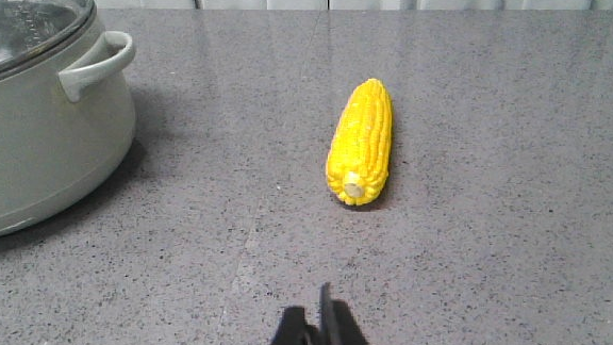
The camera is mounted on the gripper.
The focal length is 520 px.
### will need to grip the yellow corn, how wide is it
(in centimeters) Digits only.
5

